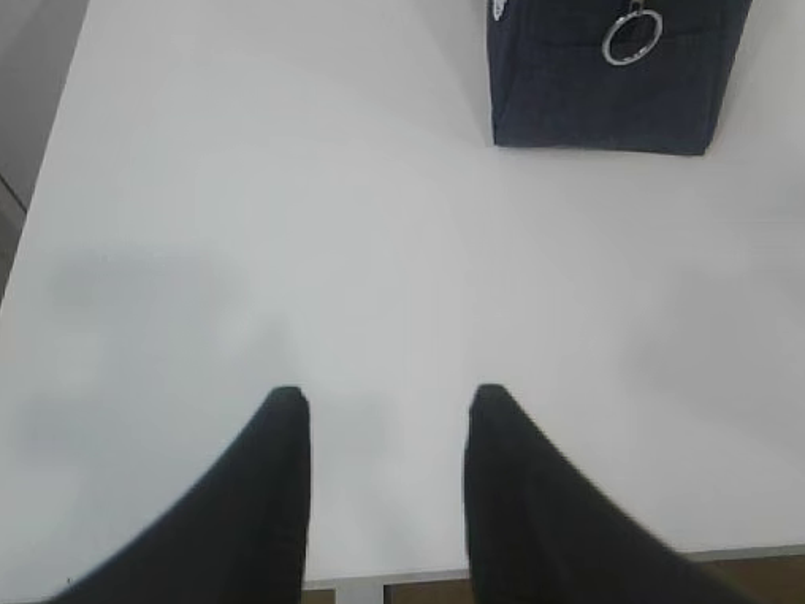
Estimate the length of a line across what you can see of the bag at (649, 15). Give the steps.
Actual size: about 14.1 cm
Edge pixels: (488, 12), (745, 18)
Apparent size = sqrt((745 - 488)^2 + (18 - 12)^2) = 257 px
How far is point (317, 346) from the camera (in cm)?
40.1
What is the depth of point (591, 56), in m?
0.398
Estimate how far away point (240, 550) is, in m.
0.076
